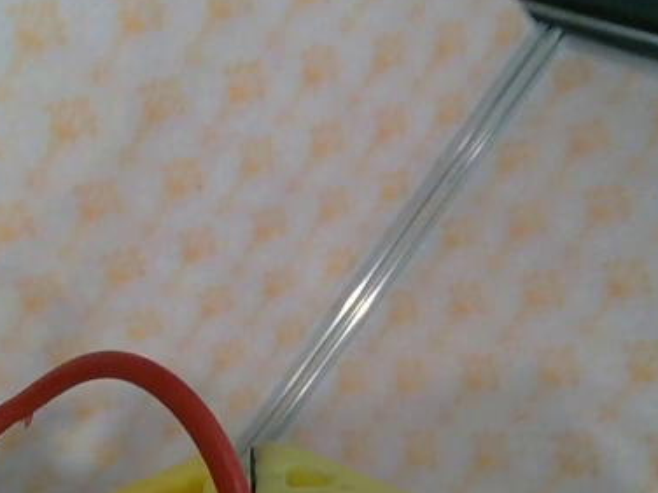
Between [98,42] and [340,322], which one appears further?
[340,322]

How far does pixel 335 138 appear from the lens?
0.838 metres

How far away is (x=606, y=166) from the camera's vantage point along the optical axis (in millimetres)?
841

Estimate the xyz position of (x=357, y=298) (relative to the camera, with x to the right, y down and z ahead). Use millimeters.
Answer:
(38, 71, 972)

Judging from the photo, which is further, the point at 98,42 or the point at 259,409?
the point at 259,409

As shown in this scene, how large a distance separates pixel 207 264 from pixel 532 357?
393 mm

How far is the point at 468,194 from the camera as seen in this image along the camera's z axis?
0.943m

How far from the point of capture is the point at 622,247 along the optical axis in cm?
80.1

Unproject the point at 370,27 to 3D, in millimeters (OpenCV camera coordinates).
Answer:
(46, -250, 786)

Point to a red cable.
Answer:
(70, 376)

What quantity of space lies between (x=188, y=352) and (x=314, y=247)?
212mm

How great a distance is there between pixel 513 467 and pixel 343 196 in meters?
0.374

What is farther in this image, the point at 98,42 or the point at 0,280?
the point at 0,280

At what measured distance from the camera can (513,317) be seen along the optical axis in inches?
33.60

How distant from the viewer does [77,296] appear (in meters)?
0.737

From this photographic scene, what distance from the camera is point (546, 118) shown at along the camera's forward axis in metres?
0.907

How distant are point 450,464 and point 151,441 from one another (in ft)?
1.278

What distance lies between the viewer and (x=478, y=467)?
82.1 centimetres
